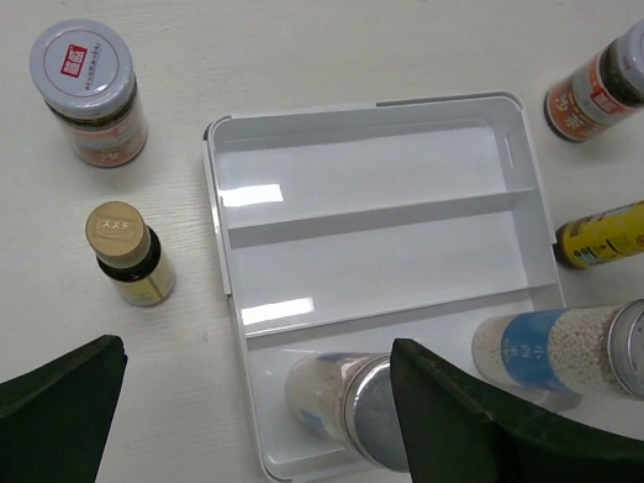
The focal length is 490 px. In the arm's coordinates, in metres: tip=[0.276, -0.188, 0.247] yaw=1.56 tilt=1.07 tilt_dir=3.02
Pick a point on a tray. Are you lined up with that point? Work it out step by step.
Tray: at (380, 198)
Where the gripper would land if lowered vertically: (207, 365)
Offset right in the image ~ 0.141 m
Offset up in the image ~ 0.141 m
Image right, in the arm's axes = (cos(yaw), sin(yaw)) = (cos(1.56), sin(1.56)) = (0.011, 1.000)
Image up, in the arm's axes = (-sin(yaw), cos(yaw)) = (-1.000, 0.011)
Move = offset right * image right + offset up * image up = 0.141 * (0.011, 1.000) + 0.141 * (-1.000, 0.011) = (-0.139, 0.143) m
Target = tip + move = (0.276, -0.188) + (-0.139, 0.143) = (0.137, -0.045) m
Length of the move = sqrt((-0.139)**2 + 0.143**2) = 0.199 m
Lined up (within 0.02 m)? 0.199 >= 0.02, so no
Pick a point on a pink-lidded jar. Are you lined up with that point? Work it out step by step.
Pink-lidded jar: at (85, 75)
Where the gripper would land if lowered vertically: (207, 365)
Offset right in the image ~ -0.086 m
Offset up in the image ~ 0.173 m
Image right, in the arm's axes = (cos(yaw), sin(yaw)) = (cos(1.56), sin(1.56)) = (0.011, 1.000)
Image up, in the arm's axes = (-sin(yaw), cos(yaw)) = (-1.000, 0.011)
Move = offset right * image right + offset up * image up = -0.086 * (0.011, 1.000) + 0.173 * (-1.000, 0.011) = (-0.174, -0.084) m
Target = tip + move = (0.276, -0.188) + (-0.174, -0.084) = (0.102, -0.272) m
Length of the move = sqrt((-0.174)**2 + (-0.084)**2) = 0.193 m
Lined up (within 0.02 m)? 0.193 >= 0.02, so no
